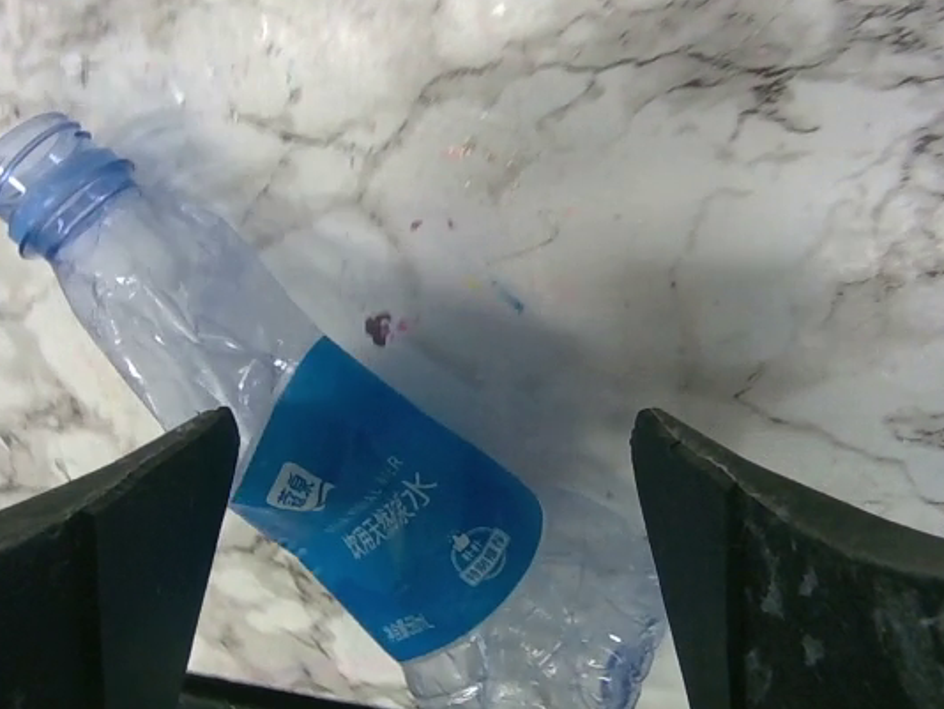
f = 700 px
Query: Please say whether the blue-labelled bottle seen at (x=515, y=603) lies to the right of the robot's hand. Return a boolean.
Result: true
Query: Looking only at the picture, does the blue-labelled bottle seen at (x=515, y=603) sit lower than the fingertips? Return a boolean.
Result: true
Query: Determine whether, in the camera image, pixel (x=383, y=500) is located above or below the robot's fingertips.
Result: below
